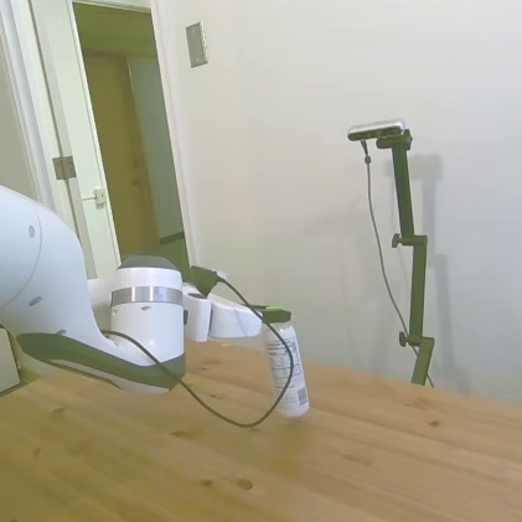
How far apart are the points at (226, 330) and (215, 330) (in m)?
0.017
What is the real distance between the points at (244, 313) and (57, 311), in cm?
28.9
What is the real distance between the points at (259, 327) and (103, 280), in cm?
23.5
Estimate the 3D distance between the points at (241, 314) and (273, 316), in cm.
12.5
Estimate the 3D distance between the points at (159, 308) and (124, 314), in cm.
4.6
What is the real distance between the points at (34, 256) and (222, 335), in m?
0.304
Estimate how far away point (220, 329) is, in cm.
70.3
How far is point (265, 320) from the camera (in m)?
0.806
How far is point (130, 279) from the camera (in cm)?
62.5
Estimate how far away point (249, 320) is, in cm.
71.1
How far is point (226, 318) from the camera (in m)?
0.701
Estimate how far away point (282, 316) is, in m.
0.826
